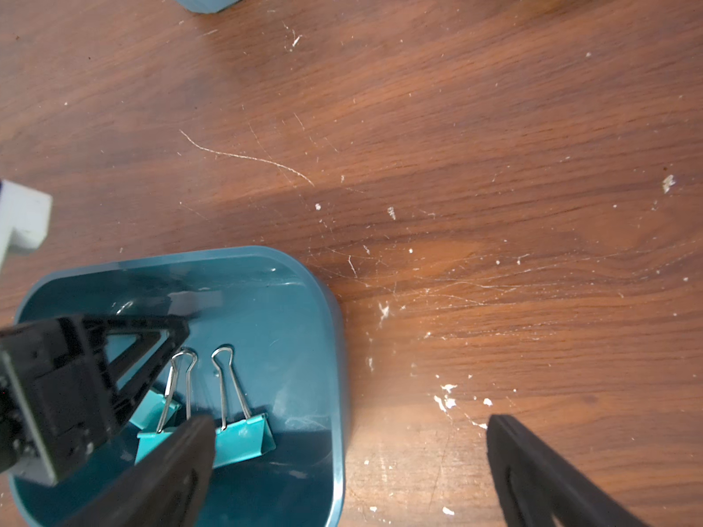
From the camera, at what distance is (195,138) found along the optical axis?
0.261 metres

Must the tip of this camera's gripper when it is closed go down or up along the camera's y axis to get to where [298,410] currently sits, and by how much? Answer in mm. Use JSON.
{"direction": "down", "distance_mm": 51}

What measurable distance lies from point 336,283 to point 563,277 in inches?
5.89

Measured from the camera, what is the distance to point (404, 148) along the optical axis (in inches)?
8.87

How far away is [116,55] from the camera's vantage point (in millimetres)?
289

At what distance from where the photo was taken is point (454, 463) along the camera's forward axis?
0.656 feet

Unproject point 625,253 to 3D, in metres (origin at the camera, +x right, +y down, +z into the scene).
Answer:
(0.169, -0.006, 0.195)

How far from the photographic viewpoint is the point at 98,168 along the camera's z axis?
0.920 feet

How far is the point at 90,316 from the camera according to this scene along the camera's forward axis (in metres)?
0.159

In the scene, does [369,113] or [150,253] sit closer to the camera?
[369,113]

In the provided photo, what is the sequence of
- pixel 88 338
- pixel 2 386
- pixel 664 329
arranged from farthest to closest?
1. pixel 664 329
2. pixel 88 338
3. pixel 2 386

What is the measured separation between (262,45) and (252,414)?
0.290 meters

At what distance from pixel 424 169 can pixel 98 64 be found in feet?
1.154

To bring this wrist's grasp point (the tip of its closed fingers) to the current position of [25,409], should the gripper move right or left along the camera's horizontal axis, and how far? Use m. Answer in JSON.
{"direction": "left", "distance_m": 0.144}

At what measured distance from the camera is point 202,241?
0.250 meters

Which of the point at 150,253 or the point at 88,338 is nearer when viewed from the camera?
the point at 88,338

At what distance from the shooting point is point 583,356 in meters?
0.194

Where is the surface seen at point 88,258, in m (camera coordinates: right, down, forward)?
(-0.260, -0.004, 0.273)

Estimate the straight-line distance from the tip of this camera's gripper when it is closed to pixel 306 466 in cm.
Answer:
14.9

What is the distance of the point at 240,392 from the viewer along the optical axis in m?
0.226

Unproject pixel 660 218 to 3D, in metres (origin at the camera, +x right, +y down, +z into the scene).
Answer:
(0.188, -0.026, 0.194)

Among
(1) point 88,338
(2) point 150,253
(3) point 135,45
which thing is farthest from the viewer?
(3) point 135,45

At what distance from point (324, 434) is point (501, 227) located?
7.26 inches

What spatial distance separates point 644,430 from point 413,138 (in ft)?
0.729

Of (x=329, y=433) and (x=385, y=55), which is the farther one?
(x=385, y=55)

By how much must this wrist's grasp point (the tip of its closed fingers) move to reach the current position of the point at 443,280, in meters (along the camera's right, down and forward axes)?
(0.065, -0.040, 0.117)

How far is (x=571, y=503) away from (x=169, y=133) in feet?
1.108
